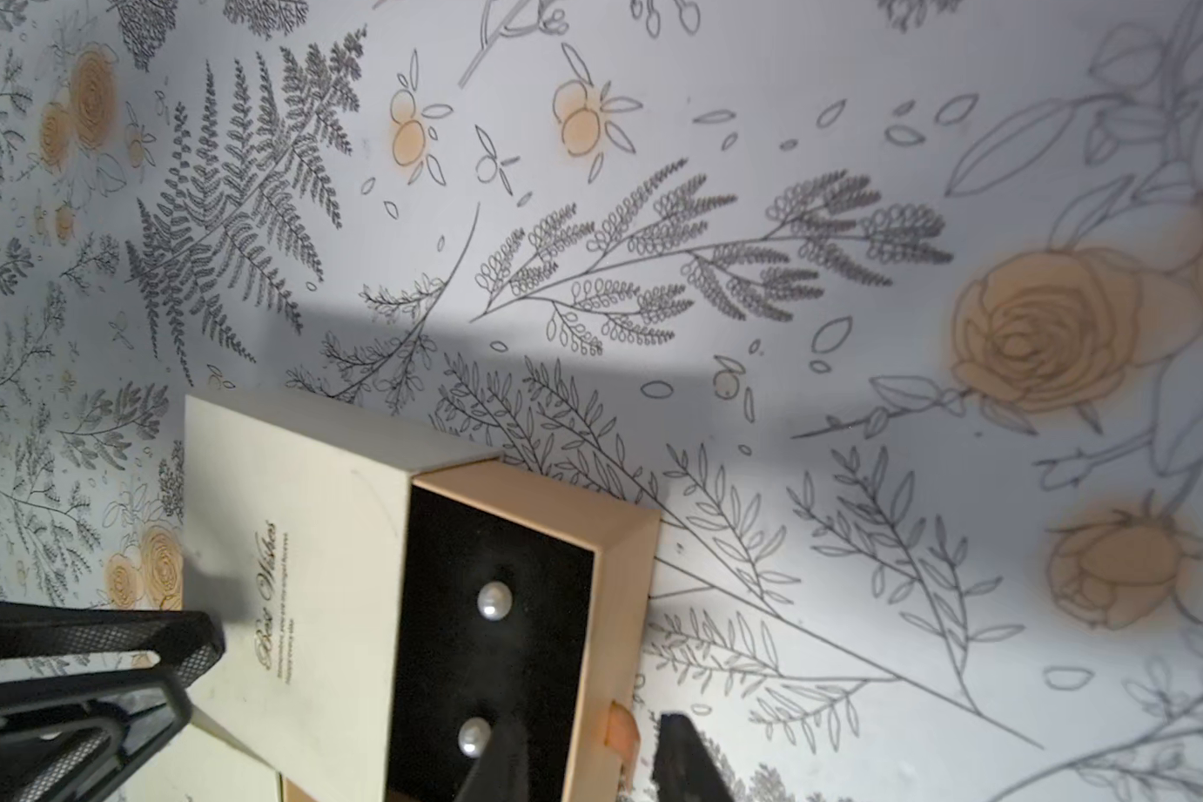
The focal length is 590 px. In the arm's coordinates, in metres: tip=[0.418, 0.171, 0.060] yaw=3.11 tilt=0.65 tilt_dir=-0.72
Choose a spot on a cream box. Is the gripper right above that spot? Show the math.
Cream box: pixel (292, 559)
Where the gripper would land: (689, 641)
Gap right in the picture ≈ -0.091 m
Gap up in the picture ≈ 0.013 m
Picture right, in the arm's axes = (cos(yaw), sin(yaw)) = (cos(3.11), sin(3.11)) = (-1.000, 0.032)
Picture up, in the arm's axes = (-sin(yaw), cos(yaw)) = (-0.032, -1.000)
Move = gap right × picture right + gap up × picture up = -0.091 × (-1.000, 0.032) + 0.013 × (-0.032, -1.000) = (0.091, -0.016) m
Target = tip + move = (0.418, 0.171) + (0.091, -0.016) = (0.509, 0.155) m
Distance to move = √(0.091² + (-0.016)²) = 0.092 m
Lined up (within 0.02 m)? 0.092 ≥ 0.02, so no
